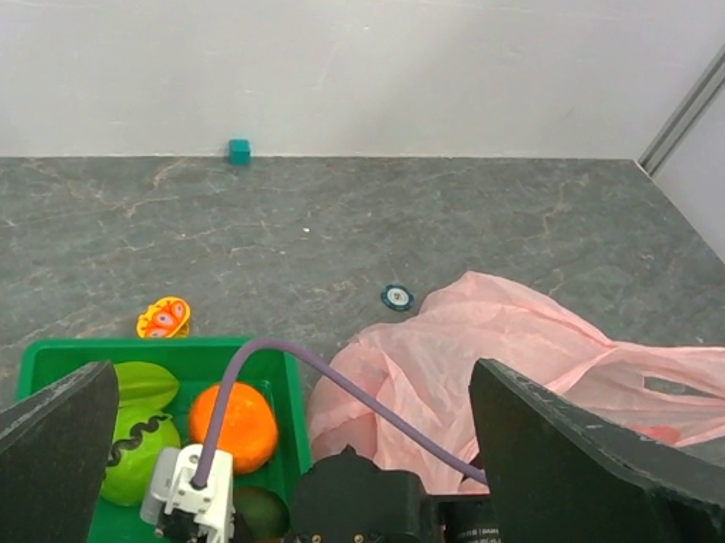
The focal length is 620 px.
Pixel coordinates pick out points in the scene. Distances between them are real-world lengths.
* **distance from the spot at (687, 278) to the spot at (243, 44):** 0.698 m
* **farther from lens, the spot at (243, 44) or the spot at (378, 539):** the spot at (243, 44)
* **distance camera to the spot at (317, 274):** 0.748 m
* **the spot at (643, 417) depth (from camera):** 0.560 m
* **the spot at (556, 501) distance from viewpoint:** 0.101 m
